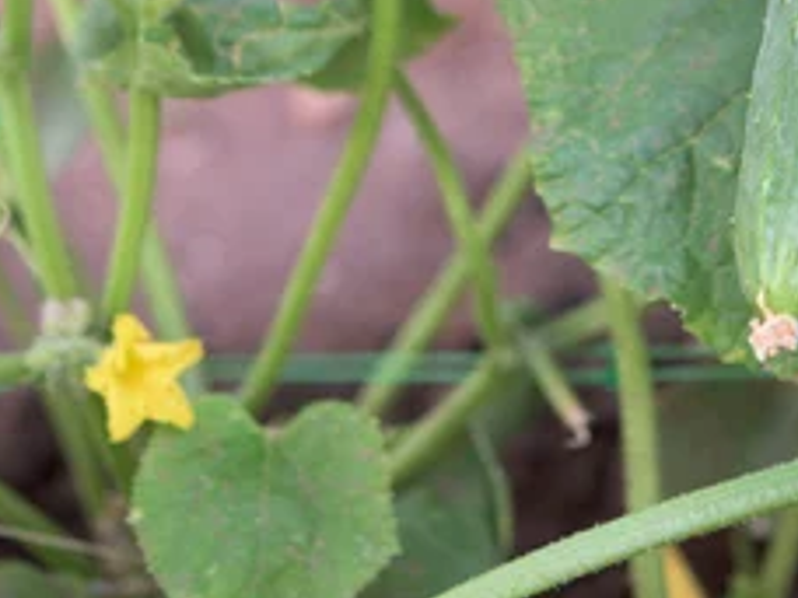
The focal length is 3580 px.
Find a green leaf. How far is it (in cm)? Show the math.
Position in the image: (264, 519)
Endpoints: (148, 561), (386, 477)
Size in pixels = √((386 − 148)² + (561 − 477)²) = 252 px
Physical size ≈ 5.6 cm
Depth = focal length × physical size / size in pixels = 3580 × 5.6 / 252 = 79.6 cm
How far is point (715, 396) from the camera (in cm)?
96.5
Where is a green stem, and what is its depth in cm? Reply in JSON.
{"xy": [530, 585], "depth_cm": 70.0}
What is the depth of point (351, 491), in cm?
79.7
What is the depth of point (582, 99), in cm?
77.7
